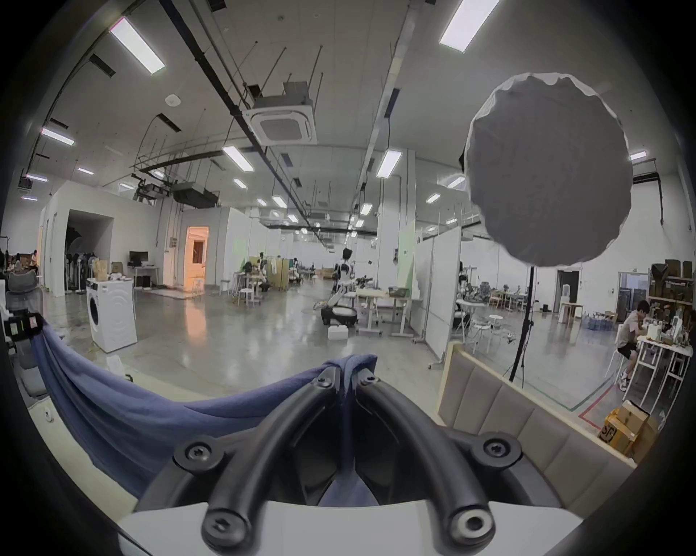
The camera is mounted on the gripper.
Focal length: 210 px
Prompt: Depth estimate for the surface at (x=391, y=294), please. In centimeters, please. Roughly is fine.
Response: 362 centimeters

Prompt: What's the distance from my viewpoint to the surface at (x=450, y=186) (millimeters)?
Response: 6249 millimeters

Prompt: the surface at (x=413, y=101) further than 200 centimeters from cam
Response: Yes

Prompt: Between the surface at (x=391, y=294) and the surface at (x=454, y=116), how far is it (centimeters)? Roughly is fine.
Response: 457 centimeters

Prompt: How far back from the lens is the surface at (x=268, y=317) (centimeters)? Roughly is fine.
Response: 415 centimeters

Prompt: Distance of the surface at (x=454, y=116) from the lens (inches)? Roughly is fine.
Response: 138 inches

